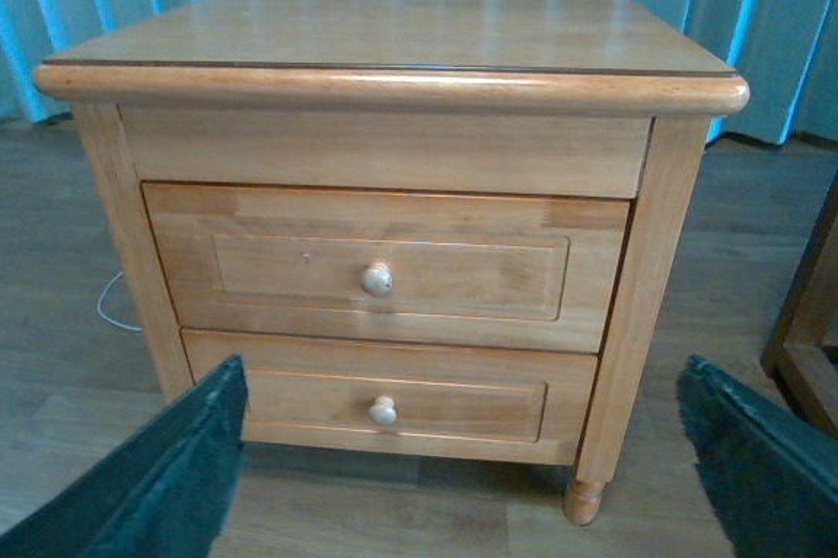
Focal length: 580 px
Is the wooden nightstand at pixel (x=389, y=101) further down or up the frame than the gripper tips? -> The wooden nightstand at pixel (x=389, y=101) is further up in the frame.
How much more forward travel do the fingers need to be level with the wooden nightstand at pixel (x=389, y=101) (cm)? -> Something like 30.2 cm.
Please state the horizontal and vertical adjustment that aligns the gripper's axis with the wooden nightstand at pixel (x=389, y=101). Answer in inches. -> Move the gripper 0.7 in left and 1.7 in down.
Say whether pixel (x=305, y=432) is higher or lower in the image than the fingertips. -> In the image, pixel (x=305, y=432) appears lower than the fingertips.
